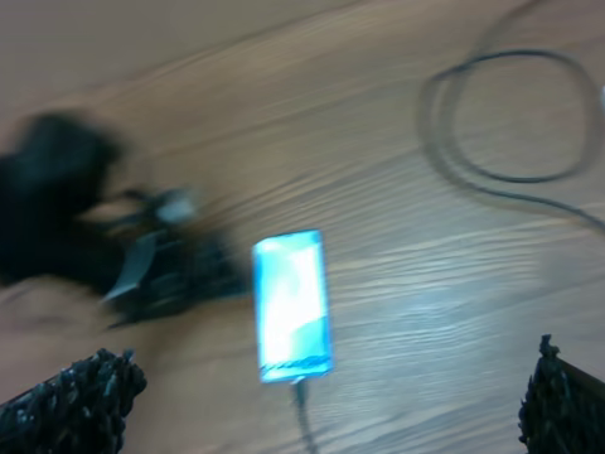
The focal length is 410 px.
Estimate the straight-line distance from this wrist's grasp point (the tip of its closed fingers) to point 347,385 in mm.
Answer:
347

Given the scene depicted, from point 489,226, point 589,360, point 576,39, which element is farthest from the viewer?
point 576,39

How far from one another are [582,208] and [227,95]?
1.548ft

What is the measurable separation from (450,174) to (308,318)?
228 mm

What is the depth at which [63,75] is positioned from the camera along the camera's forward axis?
65.0 cm

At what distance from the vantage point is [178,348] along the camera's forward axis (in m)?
0.48

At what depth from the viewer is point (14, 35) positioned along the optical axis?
1.913 ft

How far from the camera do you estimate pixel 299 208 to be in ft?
1.63

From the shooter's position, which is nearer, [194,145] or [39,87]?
[194,145]

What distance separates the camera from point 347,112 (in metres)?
0.52

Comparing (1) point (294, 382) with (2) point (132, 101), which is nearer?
(1) point (294, 382)

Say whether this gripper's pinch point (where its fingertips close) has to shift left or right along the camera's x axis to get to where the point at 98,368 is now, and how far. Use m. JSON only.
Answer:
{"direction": "left", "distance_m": 0.048}

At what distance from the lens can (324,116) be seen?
53.2cm

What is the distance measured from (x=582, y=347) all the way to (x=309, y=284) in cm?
27.8

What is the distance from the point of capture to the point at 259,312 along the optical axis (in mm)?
469

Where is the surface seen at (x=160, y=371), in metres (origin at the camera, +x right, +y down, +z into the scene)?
(-0.161, 0.165, 0.480)

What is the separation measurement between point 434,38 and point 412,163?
18.6cm

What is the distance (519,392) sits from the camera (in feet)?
1.21

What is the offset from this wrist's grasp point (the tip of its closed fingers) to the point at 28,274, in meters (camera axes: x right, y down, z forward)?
(-0.200, -0.001, 0.208)

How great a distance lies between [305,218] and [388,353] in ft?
0.59

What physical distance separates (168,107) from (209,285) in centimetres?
34.5

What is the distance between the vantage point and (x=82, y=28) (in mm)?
583

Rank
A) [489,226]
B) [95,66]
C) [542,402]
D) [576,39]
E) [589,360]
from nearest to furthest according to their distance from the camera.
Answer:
[542,402] < [589,360] < [489,226] < [576,39] < [95,66]

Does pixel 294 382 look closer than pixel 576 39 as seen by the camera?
Yes

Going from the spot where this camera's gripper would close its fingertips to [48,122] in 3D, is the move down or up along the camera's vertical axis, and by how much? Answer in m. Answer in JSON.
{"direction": "up", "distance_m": 0.113}

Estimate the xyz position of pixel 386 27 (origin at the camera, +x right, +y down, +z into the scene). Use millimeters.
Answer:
(116, -275, 553)

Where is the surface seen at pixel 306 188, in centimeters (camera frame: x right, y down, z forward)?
(0.7, -4.7, 50.4)
